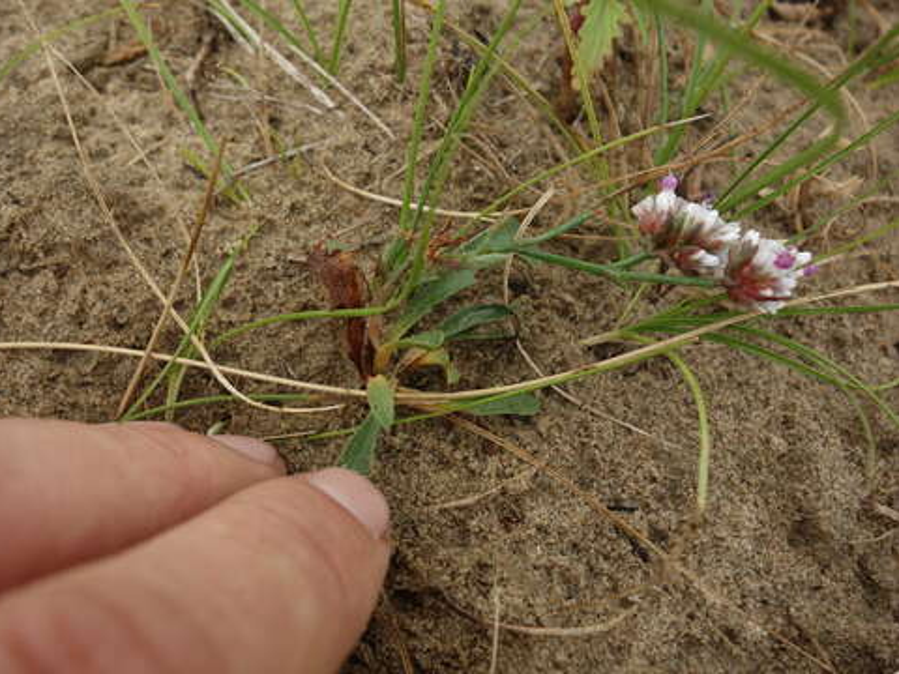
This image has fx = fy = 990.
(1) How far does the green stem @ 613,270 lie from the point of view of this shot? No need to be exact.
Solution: about 174 mm
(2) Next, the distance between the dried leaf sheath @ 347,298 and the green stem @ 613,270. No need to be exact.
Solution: about 49 mm
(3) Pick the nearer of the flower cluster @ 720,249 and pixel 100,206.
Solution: the flower cluster @ 720,249
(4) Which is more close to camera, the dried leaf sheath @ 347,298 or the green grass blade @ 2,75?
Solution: the dried leaf sheath
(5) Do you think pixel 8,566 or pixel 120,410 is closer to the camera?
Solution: pixel 8,566
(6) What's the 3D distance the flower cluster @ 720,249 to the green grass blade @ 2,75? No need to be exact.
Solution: about 156 mm
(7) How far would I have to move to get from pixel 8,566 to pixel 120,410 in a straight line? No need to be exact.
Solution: about 62 mm
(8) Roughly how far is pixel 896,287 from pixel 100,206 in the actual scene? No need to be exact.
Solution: about 176 mm
